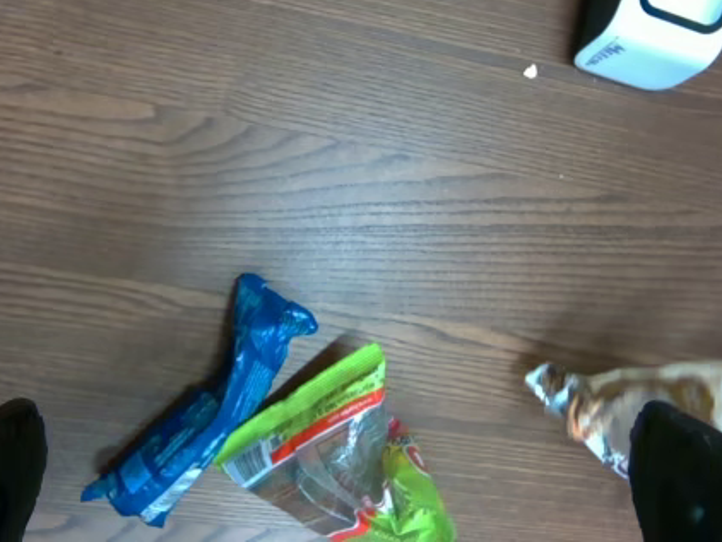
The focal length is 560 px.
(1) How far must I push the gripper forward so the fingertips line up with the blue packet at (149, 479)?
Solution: 16.9 centimetres.
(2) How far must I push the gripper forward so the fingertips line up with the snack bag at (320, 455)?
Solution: 17.9 centimetres.
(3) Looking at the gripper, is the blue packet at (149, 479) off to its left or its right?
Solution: Left.
